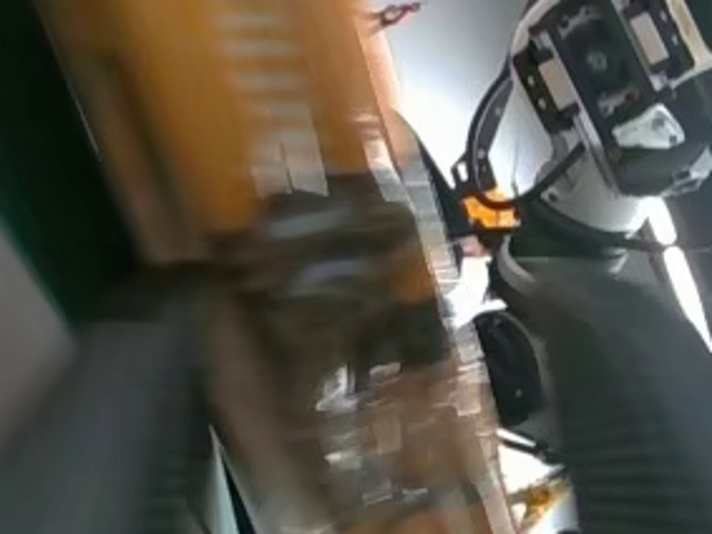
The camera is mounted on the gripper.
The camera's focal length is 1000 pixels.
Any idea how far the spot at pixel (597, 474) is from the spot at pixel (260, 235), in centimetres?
Straight line: 3.3 cm.
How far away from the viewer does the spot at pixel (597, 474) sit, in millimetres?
82 mm from the camera.
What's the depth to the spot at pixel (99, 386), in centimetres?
It's about 7.5 cm away.
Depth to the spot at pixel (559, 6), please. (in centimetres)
36.4 cm.
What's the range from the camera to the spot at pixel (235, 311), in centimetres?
Close to 8.8 cm.
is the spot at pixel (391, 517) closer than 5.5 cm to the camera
No
